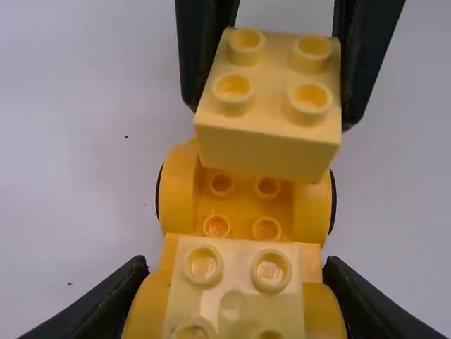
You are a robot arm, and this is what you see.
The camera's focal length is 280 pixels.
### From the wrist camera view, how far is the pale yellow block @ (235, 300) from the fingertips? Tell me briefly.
The pale yellow block @ (235, 300) sits 3.0 cm from the gripper's fingertips.

